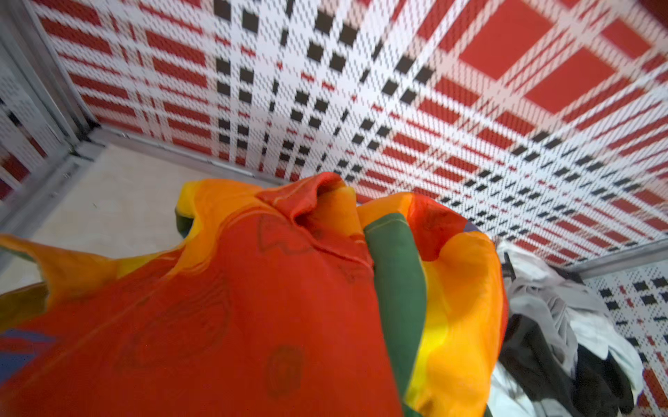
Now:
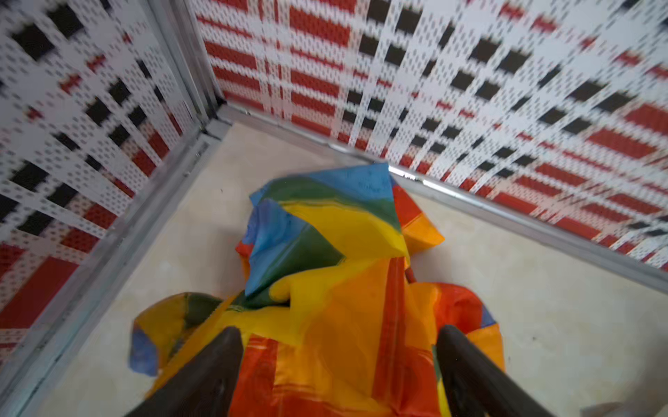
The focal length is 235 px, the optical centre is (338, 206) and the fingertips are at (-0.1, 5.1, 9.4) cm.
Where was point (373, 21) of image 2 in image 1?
[222, 73]
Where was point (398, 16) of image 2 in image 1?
[238, 72]
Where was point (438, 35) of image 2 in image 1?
[270, 86]
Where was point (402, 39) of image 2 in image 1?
[246, 87]
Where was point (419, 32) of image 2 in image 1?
[256, 83]
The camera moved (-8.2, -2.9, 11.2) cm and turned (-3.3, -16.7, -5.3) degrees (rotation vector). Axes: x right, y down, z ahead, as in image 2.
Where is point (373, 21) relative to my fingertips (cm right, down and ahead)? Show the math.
In image 1: (222, 73)
Lens distortion: small
Without the rotation = (222, 73) rotated by (3.3, 16.7, 5.3) degrees = (308, 60)
Shift in x = 308 - 373 = -65 px
Pixels from centre = 308 - 338 = -30 px
Depth = (focal length * move right - pixels from centre * move ahead) / shift = (235 * (-8.2) - (-30) * 11.2) / (-65) = (-1927 - (-336)) / (-65) = -1591 / (-65) = 24.5 cm
Right of the camera ≈ 3.6 cm
Down from the camera ≈ -18.1 cm
From the fingertips = (right, down, depth) - fingertips = (3.6, -18.1, 24.5) - (-0.1, 5.1, 9.4) = (3.7, -23.2, 15.1) cm
Would the fingertips close on that exact spot? no
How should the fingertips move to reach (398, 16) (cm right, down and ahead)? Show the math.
In image 1: (238, 72)
Lens distortion: small
Without the rotation = (238, 72) rotated by (3.3, 16.7, 5.3) degrees = (322, 58)
Shift in x = 322 - 398 = -76 px
Pixels from centre = 322 - 338 = -16 px
Depth = (focal length * move right - pixels from centre * move ahead) / shift = (235 * (-8.2) - (-16) * 11.2) / (-76) = (-1927 - (-179.2)) / (-76) = -1747.8 / (-76) = 23.0 cm
Right of the camera ≈ 5.8 cm
Down from the camera ≈ -17.5 cm
From the fingertips = (right, down, depth) - fingertips = (5.8, -17.5, 23.0) - (-0.1, 5.1, 9.4) = (5.9, -22.6, 13.6) cm
Would the fingertips close on that exact spot? no
